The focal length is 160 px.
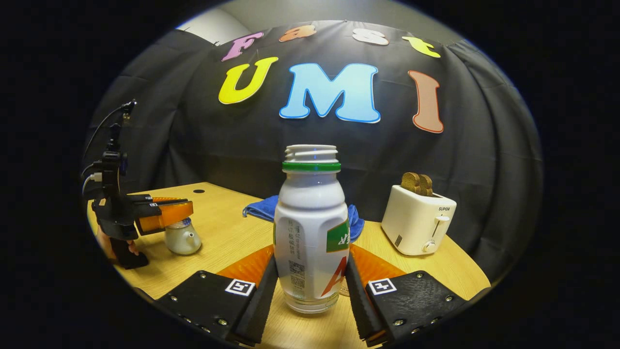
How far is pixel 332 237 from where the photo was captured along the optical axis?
0.274ft

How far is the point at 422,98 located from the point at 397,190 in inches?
16.42

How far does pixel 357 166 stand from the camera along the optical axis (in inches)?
19.00

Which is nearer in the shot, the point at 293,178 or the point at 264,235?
the point at 293,178

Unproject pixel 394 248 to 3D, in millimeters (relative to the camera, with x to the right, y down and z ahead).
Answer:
(216, 206, 320)

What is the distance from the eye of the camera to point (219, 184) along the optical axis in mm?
644

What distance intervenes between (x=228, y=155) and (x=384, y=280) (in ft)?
2.269

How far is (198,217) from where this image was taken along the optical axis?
0.347 m

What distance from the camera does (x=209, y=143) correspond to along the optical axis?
0.610m

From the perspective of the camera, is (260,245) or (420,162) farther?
(420,162)

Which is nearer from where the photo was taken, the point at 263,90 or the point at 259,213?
the point at 259,213

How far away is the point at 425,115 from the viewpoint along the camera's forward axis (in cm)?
39.8

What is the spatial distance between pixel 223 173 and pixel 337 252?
2.249 feet

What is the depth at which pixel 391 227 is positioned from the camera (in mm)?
367

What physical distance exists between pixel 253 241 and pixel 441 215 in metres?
0.420

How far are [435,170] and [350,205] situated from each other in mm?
349

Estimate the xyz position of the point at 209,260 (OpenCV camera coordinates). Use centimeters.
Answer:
(-19.1, 17.3, 20.1)

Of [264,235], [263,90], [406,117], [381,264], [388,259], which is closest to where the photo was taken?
[381,264]

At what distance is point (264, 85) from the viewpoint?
0.510 metres

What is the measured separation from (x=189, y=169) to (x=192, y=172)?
0.027 meters

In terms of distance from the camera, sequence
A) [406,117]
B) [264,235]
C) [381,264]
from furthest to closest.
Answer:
[406,117], [264,235], [381,264]

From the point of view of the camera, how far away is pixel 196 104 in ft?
1.947

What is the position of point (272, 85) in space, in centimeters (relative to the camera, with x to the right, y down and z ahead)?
(-15.6, -42.4, 50.3)
